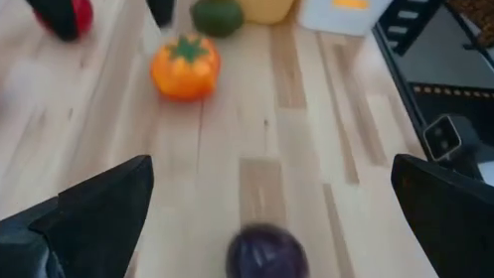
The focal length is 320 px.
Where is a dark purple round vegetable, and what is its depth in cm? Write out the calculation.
Pixel: (265, 267)
Edges: (227, 257), (305, 257)
Span in pixels = 305 - 227 = 78 px
True span ~ 6.0 cm
Depth = focal length * true span / span in pixels = 320 * 6.0 / 78 = 24.6 cm
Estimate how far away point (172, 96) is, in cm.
34.7
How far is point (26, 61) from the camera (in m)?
0.37
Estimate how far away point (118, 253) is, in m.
0.09
